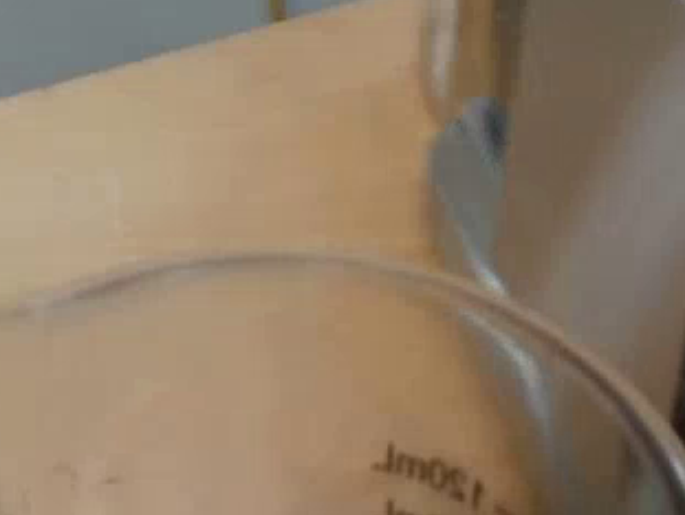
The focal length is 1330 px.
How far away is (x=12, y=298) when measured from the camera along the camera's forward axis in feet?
1.681

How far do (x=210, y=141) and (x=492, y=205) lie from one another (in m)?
0.159

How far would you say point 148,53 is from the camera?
1.069 meters

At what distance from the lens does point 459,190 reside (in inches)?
18.22

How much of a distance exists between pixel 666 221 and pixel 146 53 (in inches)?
31.81

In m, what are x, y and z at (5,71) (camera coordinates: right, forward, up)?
(-0.262, 1.035, 0.145)

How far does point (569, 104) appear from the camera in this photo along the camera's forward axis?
1.132 feet

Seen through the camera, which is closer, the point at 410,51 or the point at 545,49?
the point at 545,49

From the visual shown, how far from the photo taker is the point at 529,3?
0.353 metres

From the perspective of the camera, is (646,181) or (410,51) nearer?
(646,181)

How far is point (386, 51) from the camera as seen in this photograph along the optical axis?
58.9cm

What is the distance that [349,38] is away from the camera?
59.6cm

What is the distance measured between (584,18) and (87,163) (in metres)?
0.286

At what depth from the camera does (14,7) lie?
0.996m

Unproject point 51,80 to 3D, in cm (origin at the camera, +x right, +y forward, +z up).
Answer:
(-23.0, 105.2, 14.0)

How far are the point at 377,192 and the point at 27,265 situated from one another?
0.143 metres

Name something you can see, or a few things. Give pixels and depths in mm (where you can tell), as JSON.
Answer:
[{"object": "espresso machine", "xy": [609, 152], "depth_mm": 328}, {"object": "measuring glass", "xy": [232, 441]}]
